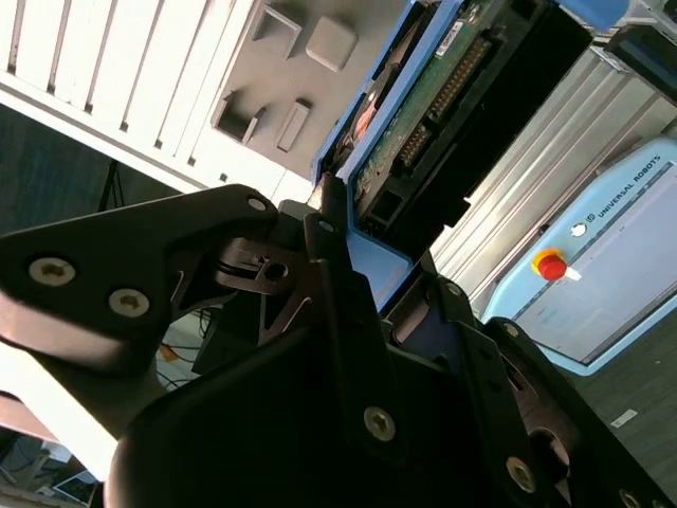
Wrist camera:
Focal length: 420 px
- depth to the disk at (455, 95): 12cm
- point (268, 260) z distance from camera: 11cm
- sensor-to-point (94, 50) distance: 42cm
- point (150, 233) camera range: 9cm
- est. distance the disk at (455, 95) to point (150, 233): 9cm
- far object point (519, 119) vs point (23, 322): Point (519, 119)
